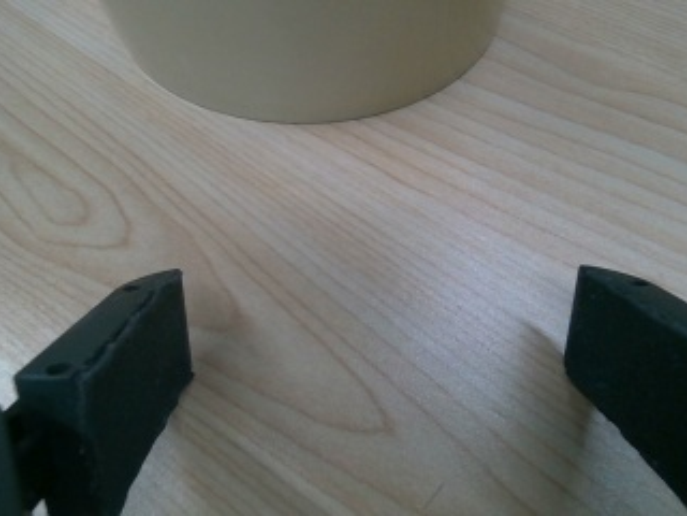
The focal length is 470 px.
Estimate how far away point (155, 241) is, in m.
0.115
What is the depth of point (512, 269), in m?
0.112
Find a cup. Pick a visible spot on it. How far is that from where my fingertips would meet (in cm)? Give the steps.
Where the fingertips would meet: pixel (375, 285), depth ≈ 11.2 cm
Cup: pixel (303, 61), depth ≈ 11.6 cm
Forward = object depth - fingertip depth = 11.6 - 11.2 = 0.4 cm
Right of the fingertips ≈ -1.7 cm
Down from the fingertips ≈ -5.5 cm
Total distance = sqrt(forward^2 + right^2 + down^2) = sqrt(0.4^2 + (-1.7)^2 + (-5.5)^2) = 5.8 cm
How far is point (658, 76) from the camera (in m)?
0.144
